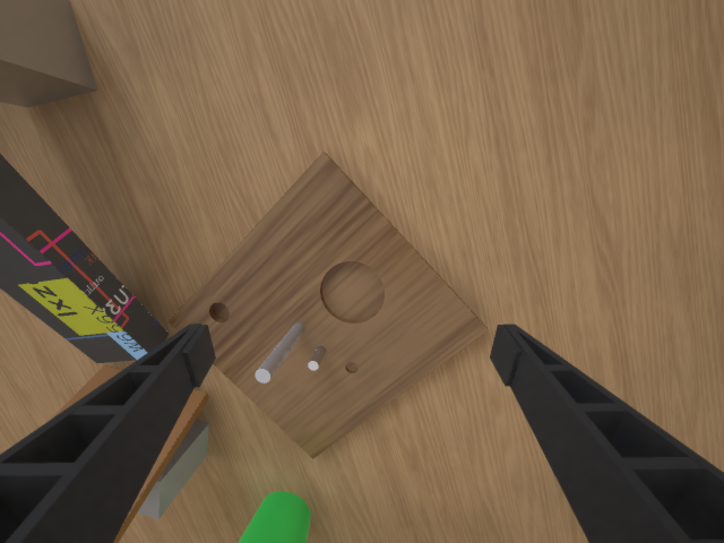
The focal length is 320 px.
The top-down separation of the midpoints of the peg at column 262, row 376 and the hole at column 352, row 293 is 1.9 in.
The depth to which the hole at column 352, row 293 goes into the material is 0.2 in.
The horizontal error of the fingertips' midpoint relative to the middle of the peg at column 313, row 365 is 2.8 in.
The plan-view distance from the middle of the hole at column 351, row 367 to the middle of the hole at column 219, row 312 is 4.2 in.
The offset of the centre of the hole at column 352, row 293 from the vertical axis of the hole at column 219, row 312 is 4.0 in.
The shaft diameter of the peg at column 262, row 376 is 0.4 in.
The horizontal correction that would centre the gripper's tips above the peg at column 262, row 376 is 2.8 in.
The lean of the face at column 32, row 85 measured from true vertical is 0 degrees.
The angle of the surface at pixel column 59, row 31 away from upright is 0 degrees.
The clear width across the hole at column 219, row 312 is 0.6 in.
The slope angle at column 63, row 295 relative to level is 27 degrees.
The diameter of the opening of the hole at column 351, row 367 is 0.4 in.
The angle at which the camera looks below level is 74 degrees.
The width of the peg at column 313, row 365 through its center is 0.3 in.
